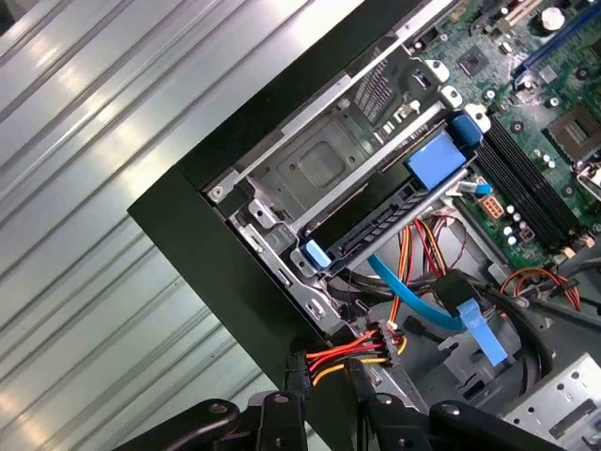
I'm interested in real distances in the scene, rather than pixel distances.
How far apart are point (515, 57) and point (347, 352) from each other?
0.31 m

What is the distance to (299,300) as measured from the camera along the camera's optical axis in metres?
0.20

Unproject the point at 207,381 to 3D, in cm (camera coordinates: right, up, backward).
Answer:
(-9.4, -15.1, -37.1)

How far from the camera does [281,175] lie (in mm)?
355

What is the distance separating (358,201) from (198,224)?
8.7cm

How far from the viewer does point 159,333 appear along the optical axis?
37.2 cm

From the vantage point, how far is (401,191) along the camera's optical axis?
0.21 metres

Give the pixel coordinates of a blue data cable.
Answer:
[413, 303]

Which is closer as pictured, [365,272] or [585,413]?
[585,413]

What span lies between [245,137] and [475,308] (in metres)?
0.13

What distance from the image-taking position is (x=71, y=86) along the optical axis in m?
0.36

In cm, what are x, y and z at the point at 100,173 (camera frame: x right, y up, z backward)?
(-19.8, 5.7, -36.6)

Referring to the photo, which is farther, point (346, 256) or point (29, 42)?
point (29, 42)

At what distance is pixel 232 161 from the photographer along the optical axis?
18.8 centimetres

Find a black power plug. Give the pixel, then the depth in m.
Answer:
(296, 369), 0.152 m

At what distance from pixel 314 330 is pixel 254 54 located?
0.28m

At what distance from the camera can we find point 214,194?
0.19 meters

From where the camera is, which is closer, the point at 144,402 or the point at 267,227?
the point at 267,227

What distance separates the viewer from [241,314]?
0.629 feet

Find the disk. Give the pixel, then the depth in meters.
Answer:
[380, 225], 0.212 meters
